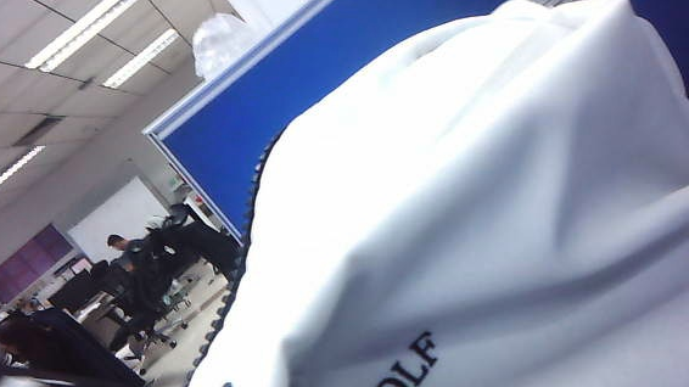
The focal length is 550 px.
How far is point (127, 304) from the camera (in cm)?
350.3
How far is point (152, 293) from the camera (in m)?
3.525
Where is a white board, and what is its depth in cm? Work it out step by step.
Location: (124, 216)
Edges: (83, 251), (153, 195)
Apparent size = sqrt((153 - 83)^2 + (251 - 195)^2) = 90 px
True size ≈ 65.0 cm
Depth = focal length * true size / apparent size = 550 * 65.0 / 90 = 397.2 cm
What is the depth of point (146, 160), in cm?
420.4
